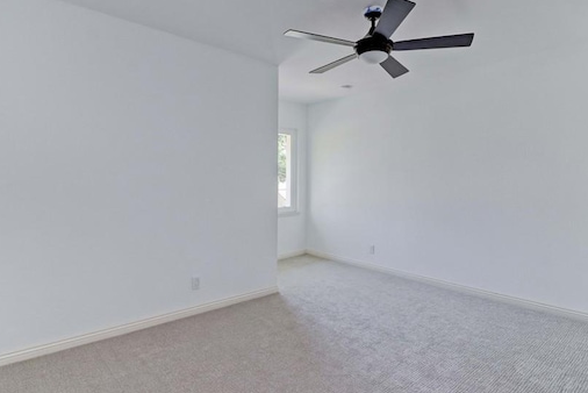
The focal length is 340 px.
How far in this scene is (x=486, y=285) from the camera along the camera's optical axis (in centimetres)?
359

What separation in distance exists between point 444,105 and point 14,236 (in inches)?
164

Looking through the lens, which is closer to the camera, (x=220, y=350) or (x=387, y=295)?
(x=220, y=350)

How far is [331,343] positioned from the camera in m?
2.61

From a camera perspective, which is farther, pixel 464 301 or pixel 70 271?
pixel 464 301

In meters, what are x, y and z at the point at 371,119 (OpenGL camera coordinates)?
(1.09, 1.08, -4.67)

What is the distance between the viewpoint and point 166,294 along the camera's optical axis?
3.06 meters

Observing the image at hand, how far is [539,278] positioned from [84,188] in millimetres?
4088

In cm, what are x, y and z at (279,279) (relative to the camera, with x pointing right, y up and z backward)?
(-17, -103, -427)

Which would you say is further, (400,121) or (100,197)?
(400,121)

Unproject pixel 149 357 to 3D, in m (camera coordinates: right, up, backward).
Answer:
(-1.00, -1.12, -2.46)

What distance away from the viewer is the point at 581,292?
2.95m

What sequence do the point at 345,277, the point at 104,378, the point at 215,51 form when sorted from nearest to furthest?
the point at 104,378 < the point at 215,51 < the point at 345,277

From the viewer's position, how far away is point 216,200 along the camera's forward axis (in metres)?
3.32

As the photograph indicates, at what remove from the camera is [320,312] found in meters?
3.23

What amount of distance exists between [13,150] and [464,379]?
129 inches

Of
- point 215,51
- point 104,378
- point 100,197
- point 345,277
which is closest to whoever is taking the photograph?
point 104,378

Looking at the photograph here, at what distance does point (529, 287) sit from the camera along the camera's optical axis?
10.7 feet

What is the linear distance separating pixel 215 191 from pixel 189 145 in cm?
48

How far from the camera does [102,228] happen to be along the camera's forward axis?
271 centimetres

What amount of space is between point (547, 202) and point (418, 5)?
7.48 ft

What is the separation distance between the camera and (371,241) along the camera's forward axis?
4.74 meters

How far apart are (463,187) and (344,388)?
2.69 meters
